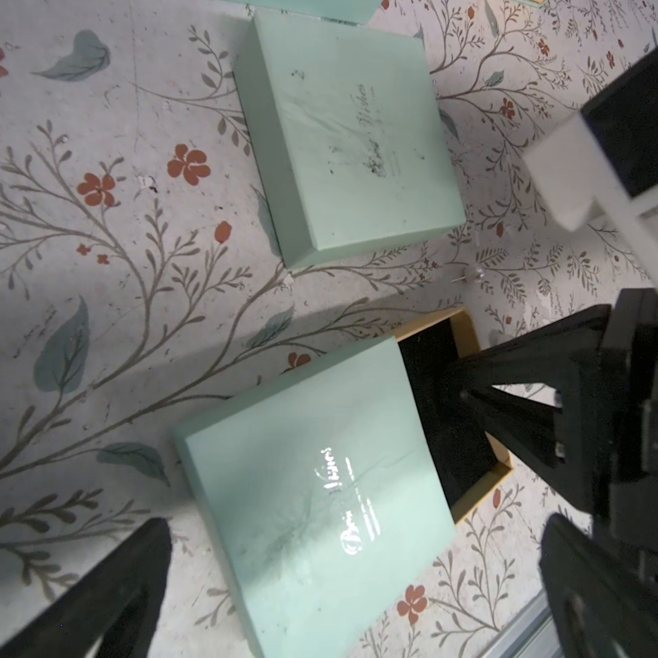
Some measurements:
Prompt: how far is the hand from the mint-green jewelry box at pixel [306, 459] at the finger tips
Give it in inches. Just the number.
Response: 1.7

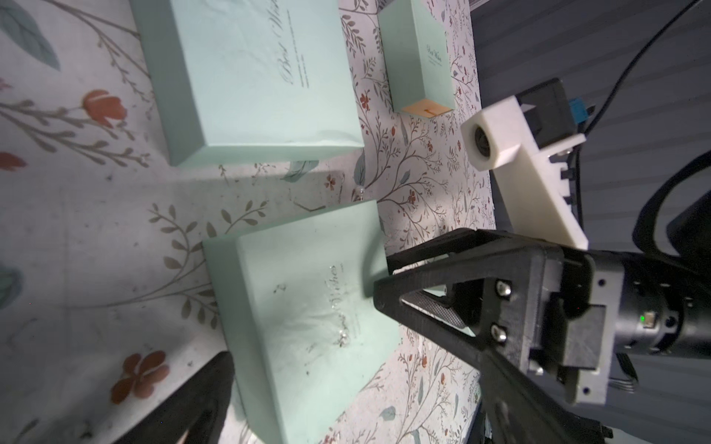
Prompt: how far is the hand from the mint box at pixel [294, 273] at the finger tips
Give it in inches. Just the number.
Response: 1.6

